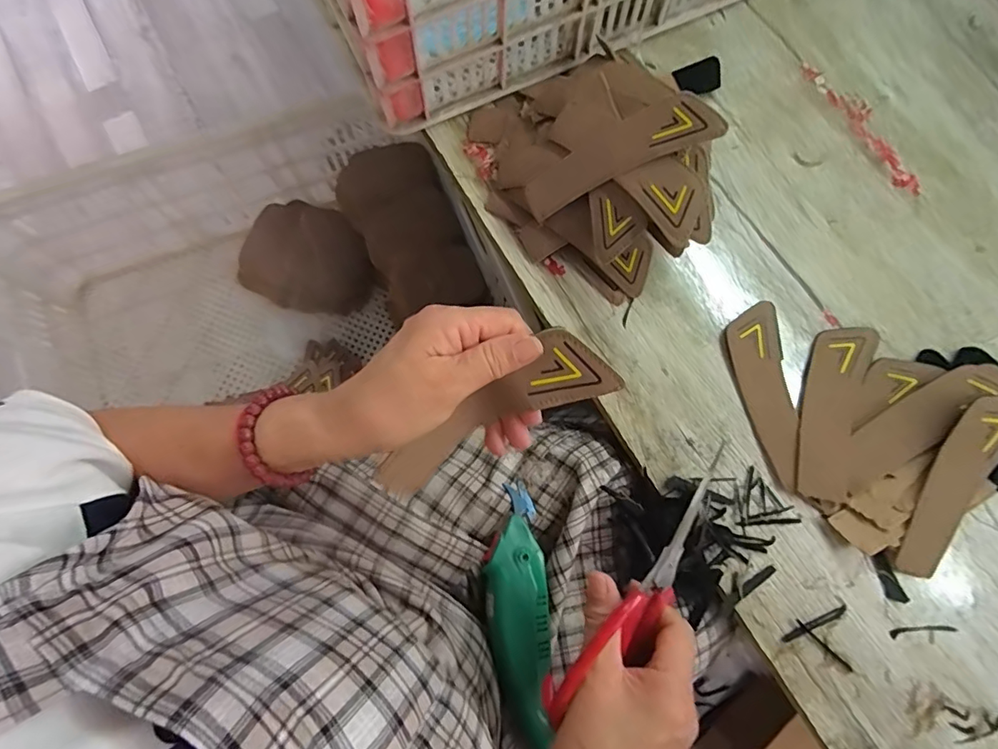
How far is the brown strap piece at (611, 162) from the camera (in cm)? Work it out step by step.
Edges: (525, 198), (713, 108)
True size ≈ 16.5 cm
Apparent size = √((713 − 525)² + (198 − 108)²) = 208 px
Focal length ≈ 510 px
Depth = focal length × true size ÷ apparent size = 510 × 16.5 ÷ 208 = 40.5 cm
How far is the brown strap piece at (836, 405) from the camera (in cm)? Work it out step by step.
Edges: (850, 328), (813, 500)
True size ≈ 14.6 cm
Apparent size = √((850 − 813)² + (500 − 328)²) = 176 px
Depth = focal length × true size ÷ apparent size = 510 × 14.6 ÷ 176 = 42.3 cm
